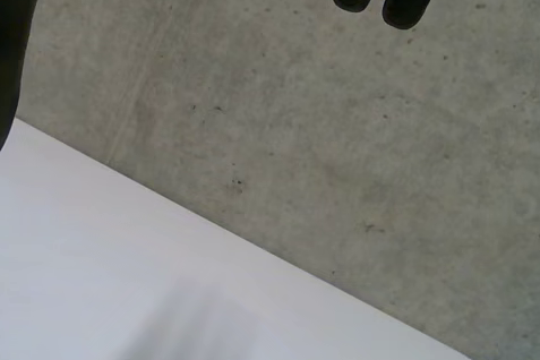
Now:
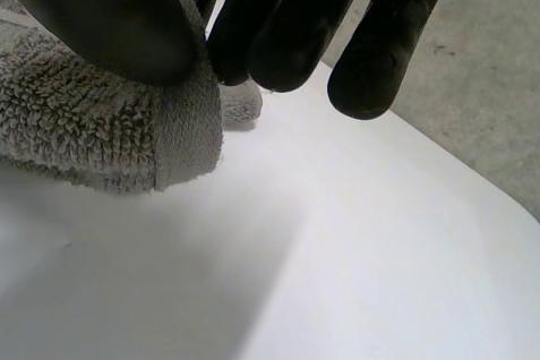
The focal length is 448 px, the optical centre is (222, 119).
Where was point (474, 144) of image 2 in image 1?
[420, 309]
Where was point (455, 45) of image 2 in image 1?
[383, 224]
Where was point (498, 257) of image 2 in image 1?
out of view
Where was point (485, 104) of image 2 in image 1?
[420, 272]
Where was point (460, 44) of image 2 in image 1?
[386, 222]
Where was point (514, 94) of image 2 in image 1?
[443, 261]
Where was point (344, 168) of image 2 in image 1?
out of view
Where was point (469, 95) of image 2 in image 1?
[405, 266]
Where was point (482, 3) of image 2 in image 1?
[397, 186]
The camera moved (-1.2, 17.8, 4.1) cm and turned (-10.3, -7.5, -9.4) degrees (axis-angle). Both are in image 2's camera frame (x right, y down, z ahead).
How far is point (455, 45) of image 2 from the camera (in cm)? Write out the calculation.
In image 1: (383, 224)
Lens distortion: small
With the camera's turn undone = (383, 224) rotated by (10.3, 7.5, 9.4) degrees = (433, 175)
Parallax in y = 175 - 45 = 130 px
Pixels from centre = 175 - 119 = 56 px
Depth = (focal length * move down - pixels from centre * move ahead) / parallax = (448 * 17.8 - 56 * 4.1) / 130 = (7974.4 - 229.6) / 130 = 7744.8 / 130 = 59.6 cm
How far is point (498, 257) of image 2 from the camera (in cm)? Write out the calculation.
In image 1: out of view, so can't triangulate
Depth ≈ 38.4 cm
